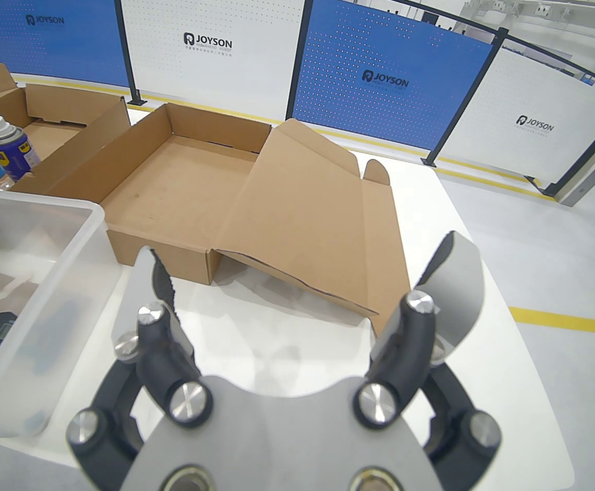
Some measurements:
The point at column 102, row 257 appears at a camera distance of 0.8 ft.
In the comparison between the point at column 287, row 292 and the point at column 383, row 148, the closer to the camera is the point at column 287, row 292.
Given the point at column 288, row 256 and the point at column 554, row 224, the farther one from the lens is the point at column 554, row 224.
The depth of the point at column 471, row 16 is 7.2 ft.
The straight-line distance between the point at column 513, row 151 and the point at column 287, row 292 is 10.2 ft.
The camera depth at the point at column 513, row 151 is 7.7 ft.
